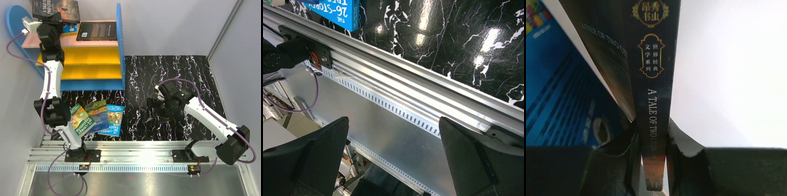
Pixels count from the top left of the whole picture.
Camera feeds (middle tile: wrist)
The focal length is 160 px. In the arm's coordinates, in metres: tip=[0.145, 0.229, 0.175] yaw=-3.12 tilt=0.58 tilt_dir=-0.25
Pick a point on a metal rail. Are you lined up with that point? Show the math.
Metal rail: pixel (426, 94)
Going straight down, the gripper lands at: (449, 52)
Gap right in the image ≈ -0.029 m
Gap up in the image ≈ -0.101 m
Image right, in the arm's axes = (cos(yaw), sin(yaw)) = (cos(-3.12), sin(-3.12)) = (-1.000, -0.022)
Image up, in the arm's axes = (-sin(yaw), cos(yaw)) = (0.022, -1.000)
Move = gap right · image right + gap up · image up = -0.029 · (-1.000, -0.022) + (-0.101) · (0.022, -1.000) = (0.027, 0.102) m
New position = tip + move = (0.145, 0.229) + (0.027, 0.102) = (0.172, 0.331) m
Length of the move = √(0.027² + 0.102²) = 0.106 m
Lined up (within 0.02 m)? 0.106 ≥ 0.02, so no
